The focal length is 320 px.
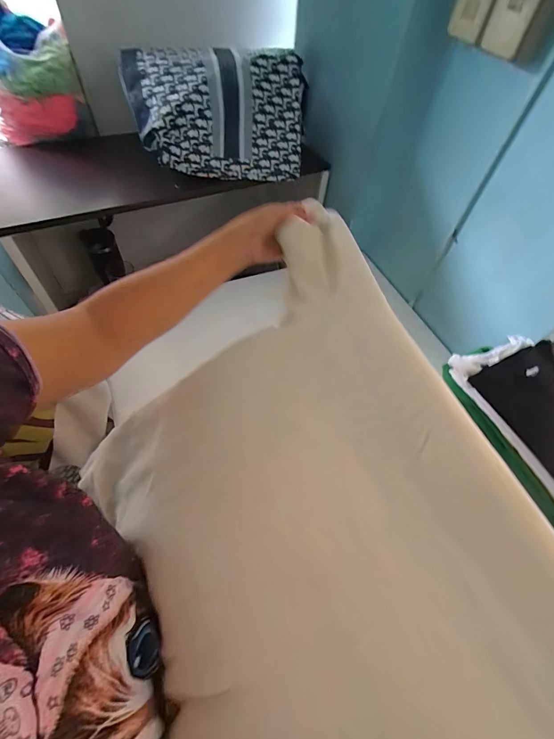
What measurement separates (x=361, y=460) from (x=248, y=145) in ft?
2.520

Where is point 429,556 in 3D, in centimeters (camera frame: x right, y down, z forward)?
(13.2, 16.2, 28.1)

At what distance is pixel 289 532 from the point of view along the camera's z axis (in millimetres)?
313

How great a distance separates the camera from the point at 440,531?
286mm

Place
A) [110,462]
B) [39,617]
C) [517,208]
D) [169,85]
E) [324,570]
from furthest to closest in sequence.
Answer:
[169,85] → [517,208] → [110,462] → [324,570] → [39,617]

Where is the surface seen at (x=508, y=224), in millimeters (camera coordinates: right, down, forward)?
(450, -282, 630)

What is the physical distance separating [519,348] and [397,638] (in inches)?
22.85

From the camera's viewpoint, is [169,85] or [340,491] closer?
[340,491]

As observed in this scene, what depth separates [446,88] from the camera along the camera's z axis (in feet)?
2.075

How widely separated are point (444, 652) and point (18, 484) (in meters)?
0.341

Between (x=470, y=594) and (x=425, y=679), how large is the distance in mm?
69

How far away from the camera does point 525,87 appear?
1.692 ft

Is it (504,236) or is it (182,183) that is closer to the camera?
(504,236)

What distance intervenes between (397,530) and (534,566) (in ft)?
0.330

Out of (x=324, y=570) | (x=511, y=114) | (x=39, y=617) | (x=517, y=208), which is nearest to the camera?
(x=39, y=617)

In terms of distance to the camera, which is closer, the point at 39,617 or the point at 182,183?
the point at 39,617

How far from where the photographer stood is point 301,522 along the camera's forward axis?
0.315m

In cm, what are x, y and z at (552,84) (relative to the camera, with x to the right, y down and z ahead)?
(42.3, -43.7, 49.8)

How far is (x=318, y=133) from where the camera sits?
87.2 cm

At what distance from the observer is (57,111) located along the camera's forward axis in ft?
2.489

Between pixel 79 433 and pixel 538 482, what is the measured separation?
2.654ft

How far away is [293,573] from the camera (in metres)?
0.298

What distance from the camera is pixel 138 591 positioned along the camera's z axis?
322 mm
